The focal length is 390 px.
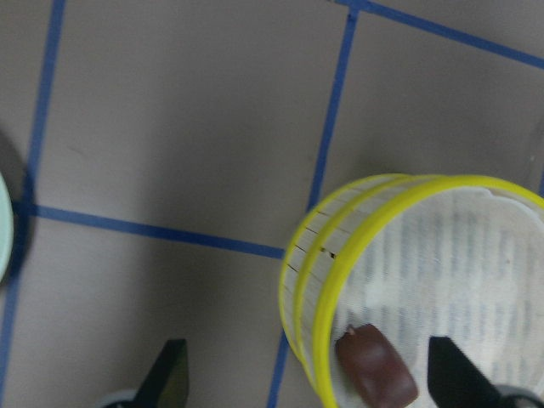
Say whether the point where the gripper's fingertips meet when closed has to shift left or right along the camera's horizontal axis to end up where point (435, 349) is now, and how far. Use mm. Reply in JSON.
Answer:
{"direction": "right", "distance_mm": 44}

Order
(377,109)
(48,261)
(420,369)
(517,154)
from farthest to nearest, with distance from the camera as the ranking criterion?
(517,154), (377,109), (48,261), (420,369)

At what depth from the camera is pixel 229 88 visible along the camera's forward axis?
1.146 feet

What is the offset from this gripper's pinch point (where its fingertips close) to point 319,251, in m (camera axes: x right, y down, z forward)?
(0.021, -0.022, 0.136)

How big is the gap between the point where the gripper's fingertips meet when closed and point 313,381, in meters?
0.127

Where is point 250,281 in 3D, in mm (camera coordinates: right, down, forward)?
(-24, 73, 367)

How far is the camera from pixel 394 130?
1.245ft

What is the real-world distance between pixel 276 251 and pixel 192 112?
0.482 ft

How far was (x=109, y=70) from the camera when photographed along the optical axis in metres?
0.331

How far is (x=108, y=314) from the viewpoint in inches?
13.68

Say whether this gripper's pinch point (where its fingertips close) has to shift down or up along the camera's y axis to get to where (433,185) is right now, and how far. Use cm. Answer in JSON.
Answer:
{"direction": "up", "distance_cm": 7.0}

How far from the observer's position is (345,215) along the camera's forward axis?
298 mm

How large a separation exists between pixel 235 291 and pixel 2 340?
7.97 inches

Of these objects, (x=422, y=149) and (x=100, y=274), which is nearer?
(x=100, y=274)

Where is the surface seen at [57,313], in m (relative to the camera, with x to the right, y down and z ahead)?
(-0.189, 0.095, 0.340)

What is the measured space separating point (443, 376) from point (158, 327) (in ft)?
0.926

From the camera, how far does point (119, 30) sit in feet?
1.081

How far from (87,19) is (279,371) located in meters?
0.358

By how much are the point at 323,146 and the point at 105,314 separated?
9.76 inches

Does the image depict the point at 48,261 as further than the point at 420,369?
Yes

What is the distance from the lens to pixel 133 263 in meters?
0.348

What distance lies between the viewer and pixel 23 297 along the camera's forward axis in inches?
13.14

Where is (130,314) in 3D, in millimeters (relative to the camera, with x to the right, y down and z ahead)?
(-130, 100, 351)

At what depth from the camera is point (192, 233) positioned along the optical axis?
13.94 inches

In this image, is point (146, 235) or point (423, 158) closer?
point (146, 235)

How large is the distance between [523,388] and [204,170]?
12.55 inches

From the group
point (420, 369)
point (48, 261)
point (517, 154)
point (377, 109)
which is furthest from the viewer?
point (517, 154)
